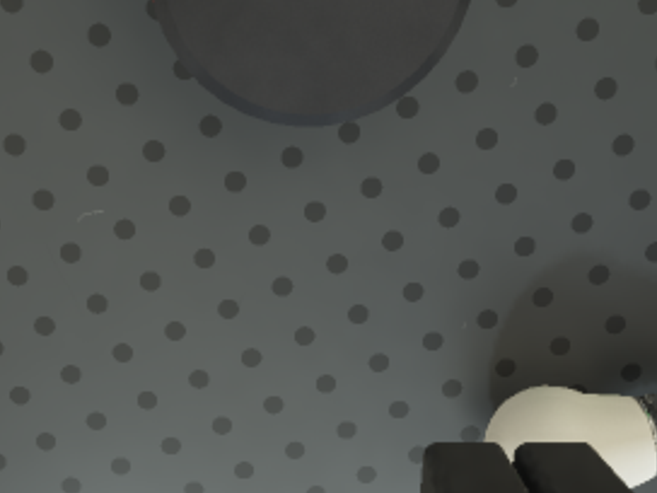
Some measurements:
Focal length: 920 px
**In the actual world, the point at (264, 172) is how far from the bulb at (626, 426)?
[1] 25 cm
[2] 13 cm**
[2]

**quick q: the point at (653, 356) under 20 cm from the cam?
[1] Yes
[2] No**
[2]

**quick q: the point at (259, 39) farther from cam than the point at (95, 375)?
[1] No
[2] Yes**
[1]

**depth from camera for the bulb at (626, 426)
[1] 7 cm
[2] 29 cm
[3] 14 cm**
[2]

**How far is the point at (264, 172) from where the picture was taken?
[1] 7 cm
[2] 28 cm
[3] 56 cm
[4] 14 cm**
[2]

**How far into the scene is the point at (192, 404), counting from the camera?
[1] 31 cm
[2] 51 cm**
[1]

